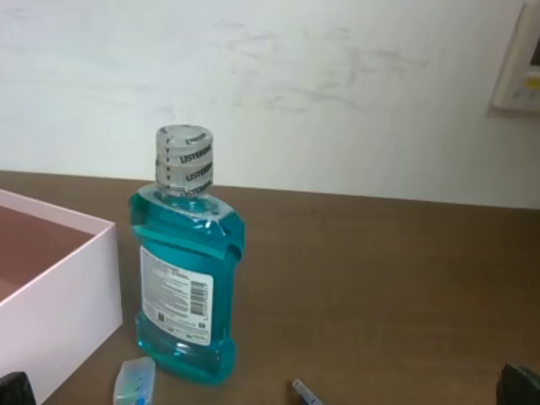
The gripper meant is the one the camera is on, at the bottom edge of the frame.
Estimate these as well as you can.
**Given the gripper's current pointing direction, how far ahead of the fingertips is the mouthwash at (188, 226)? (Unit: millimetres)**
Approximately 160 mm.

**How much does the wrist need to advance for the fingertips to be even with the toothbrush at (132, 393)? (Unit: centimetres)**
Approximately 15.1 cm.

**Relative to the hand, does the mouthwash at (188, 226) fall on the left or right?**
Left.

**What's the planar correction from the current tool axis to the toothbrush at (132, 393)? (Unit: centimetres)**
7.8 cm to the left, then 14.8 cm down.

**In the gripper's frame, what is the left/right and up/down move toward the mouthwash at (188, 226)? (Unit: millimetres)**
36 mm to the left, then 31 mm down.

